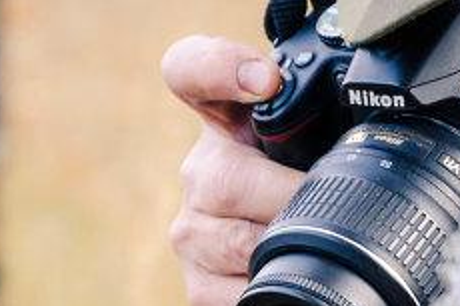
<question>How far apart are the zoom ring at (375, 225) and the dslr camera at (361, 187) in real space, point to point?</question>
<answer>2.1 cm.</answer>
